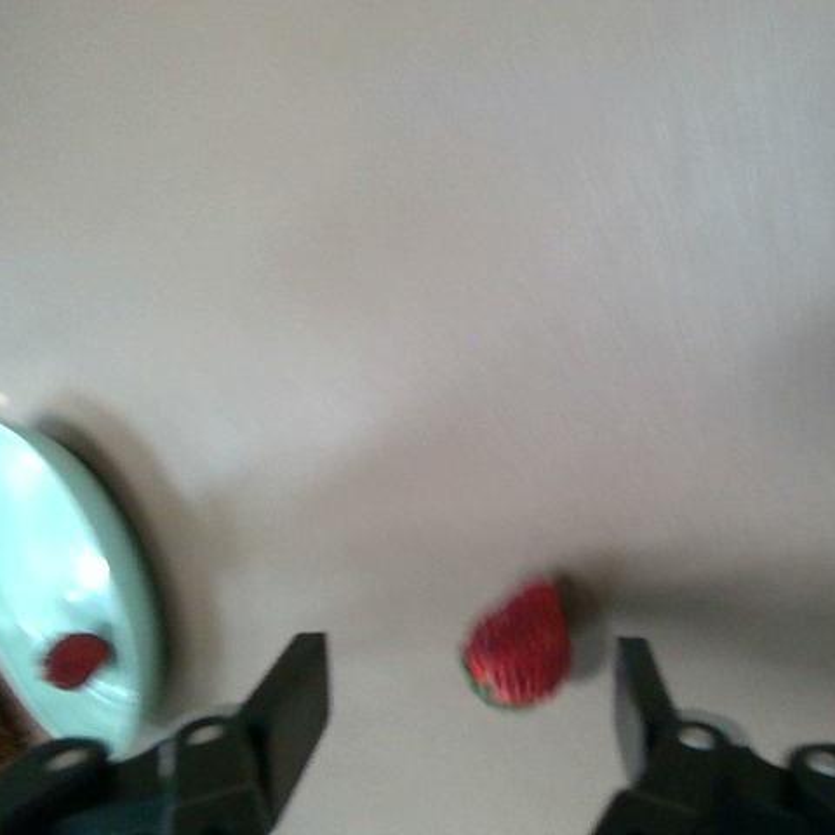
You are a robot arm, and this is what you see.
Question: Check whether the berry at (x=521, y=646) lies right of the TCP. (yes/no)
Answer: yes

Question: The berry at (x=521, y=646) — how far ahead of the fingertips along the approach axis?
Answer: 15 mm

